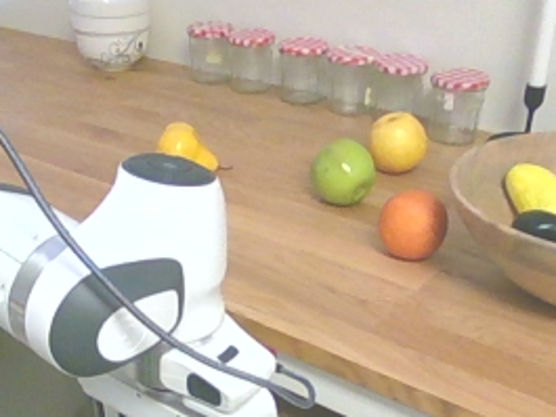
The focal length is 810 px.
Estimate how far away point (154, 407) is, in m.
0.701
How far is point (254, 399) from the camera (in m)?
0.634
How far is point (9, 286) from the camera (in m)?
0.544
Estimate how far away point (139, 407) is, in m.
0.716
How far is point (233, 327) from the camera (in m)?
0.651
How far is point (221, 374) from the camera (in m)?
0.614
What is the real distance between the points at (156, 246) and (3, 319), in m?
0.119
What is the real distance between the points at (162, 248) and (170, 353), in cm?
10.1
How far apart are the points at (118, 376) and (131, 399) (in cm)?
2.4
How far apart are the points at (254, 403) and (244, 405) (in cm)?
1.0
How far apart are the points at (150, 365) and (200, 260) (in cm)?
10.3
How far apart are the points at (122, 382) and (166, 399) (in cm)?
5.3
